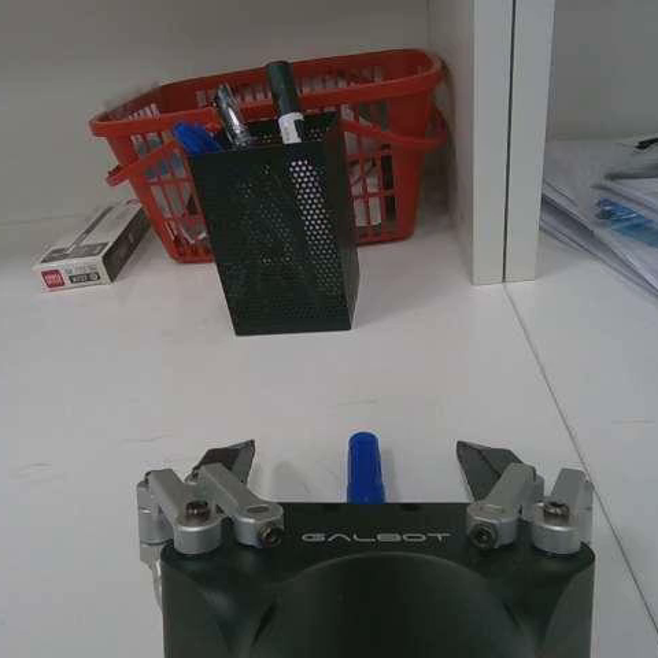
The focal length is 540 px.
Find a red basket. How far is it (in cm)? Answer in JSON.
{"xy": [381, 92], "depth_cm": 32.2}
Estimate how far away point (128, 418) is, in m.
0.269
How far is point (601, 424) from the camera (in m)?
0.222
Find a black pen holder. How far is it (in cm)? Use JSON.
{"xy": [274, 198], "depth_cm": 26.8}
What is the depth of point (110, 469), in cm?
24.0
